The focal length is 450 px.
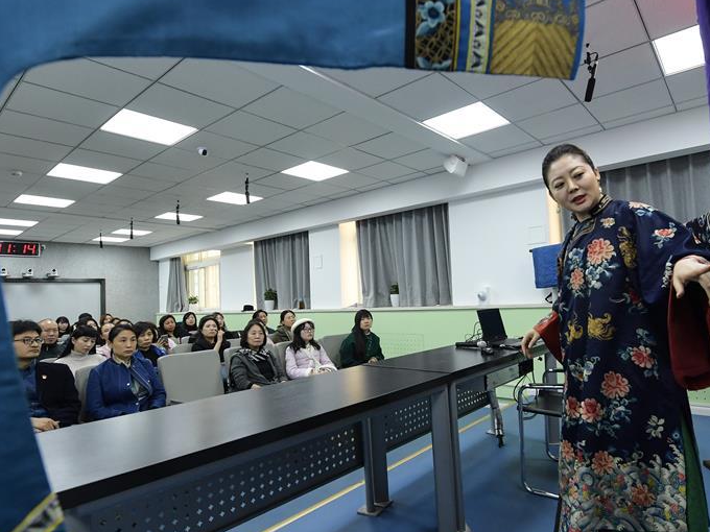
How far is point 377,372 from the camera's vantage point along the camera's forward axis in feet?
6.40

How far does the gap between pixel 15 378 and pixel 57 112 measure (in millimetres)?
3846

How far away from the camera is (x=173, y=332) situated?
5.59 meters

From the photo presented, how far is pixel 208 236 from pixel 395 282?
425 cm

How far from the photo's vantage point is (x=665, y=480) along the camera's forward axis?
3.61 feet

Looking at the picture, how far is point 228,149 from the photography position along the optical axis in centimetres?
432

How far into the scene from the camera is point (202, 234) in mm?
8700

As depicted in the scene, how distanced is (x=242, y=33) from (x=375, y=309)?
5.58 metres

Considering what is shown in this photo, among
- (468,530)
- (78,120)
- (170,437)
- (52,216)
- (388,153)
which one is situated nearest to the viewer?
(170,437)

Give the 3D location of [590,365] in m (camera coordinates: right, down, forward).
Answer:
(0.64, 0.27, 1.18)

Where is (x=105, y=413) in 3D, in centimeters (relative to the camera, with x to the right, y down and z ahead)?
(-135, 81, 244)

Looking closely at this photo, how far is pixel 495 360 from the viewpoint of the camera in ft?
6.99

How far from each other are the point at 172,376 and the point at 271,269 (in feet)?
16.6

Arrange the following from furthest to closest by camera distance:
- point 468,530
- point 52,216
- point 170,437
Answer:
point 52,216, point 468,530, point 170,437

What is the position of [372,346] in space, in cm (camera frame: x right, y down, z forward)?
(17, 79, 428)

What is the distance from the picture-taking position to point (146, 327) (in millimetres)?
3353

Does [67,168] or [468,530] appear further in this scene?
[67,168]

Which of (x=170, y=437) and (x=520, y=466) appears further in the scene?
(x=520, y=466)

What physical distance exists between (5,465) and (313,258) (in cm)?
681

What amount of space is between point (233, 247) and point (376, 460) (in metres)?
7.28

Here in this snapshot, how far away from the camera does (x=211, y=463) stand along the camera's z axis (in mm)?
955

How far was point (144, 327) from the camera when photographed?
3.34 metres

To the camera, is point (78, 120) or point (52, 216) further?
point (52, 216)
